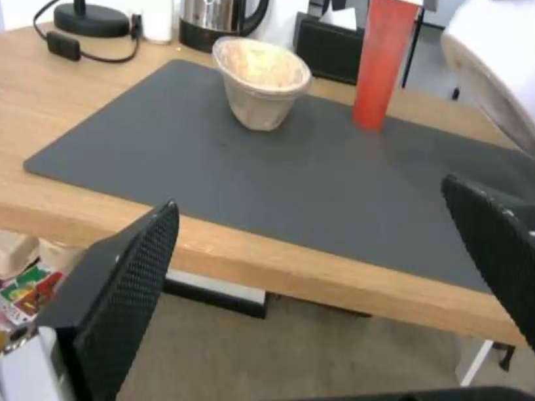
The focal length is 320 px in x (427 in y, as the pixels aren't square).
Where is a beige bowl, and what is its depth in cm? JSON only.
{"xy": [263, 71], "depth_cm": 57.8}
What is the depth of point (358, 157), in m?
0.48
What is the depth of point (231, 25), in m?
0.77
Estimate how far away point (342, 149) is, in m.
0.50
